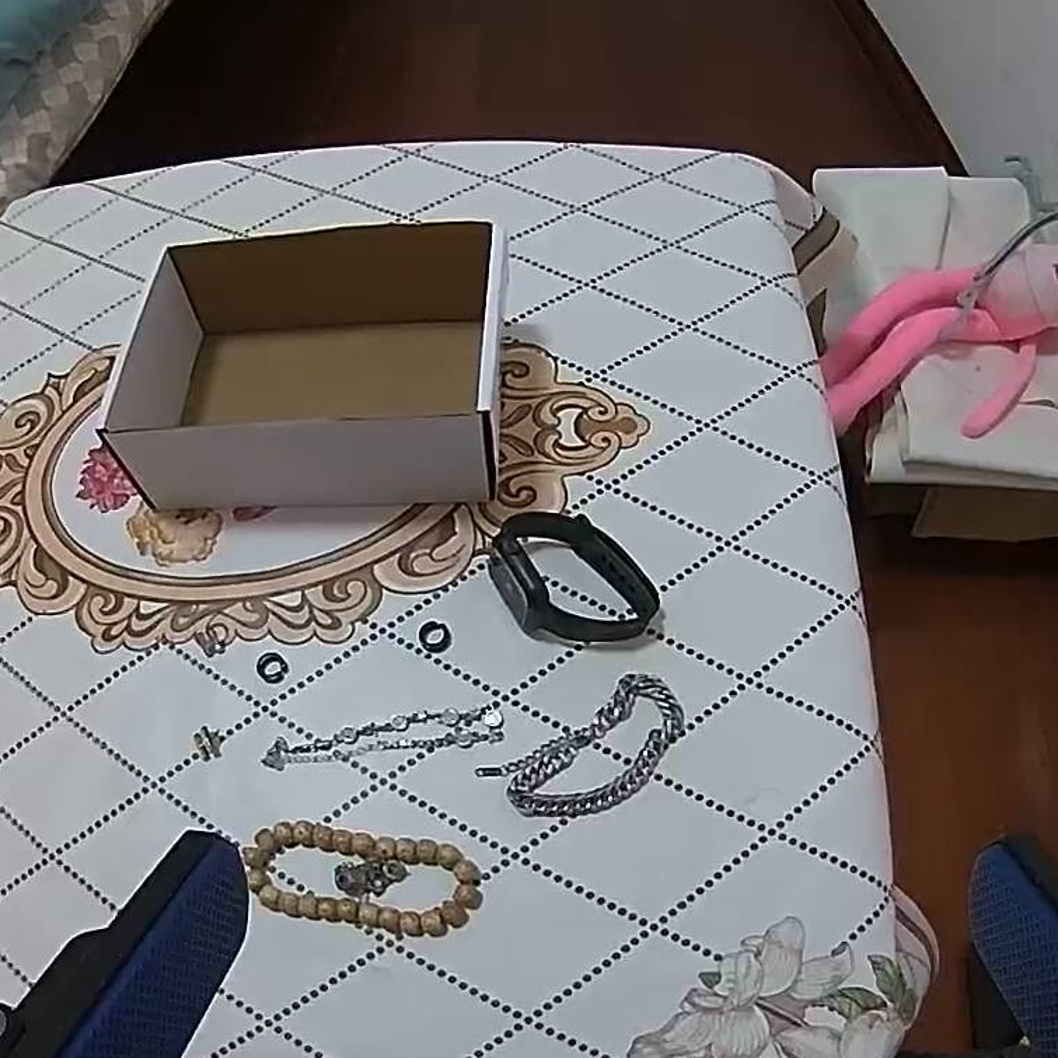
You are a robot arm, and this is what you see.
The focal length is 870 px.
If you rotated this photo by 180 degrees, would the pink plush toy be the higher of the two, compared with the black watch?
no

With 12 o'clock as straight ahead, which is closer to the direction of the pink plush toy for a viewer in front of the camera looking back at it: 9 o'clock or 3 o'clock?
9 o'clock

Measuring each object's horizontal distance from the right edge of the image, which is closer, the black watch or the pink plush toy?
the pink plush toy

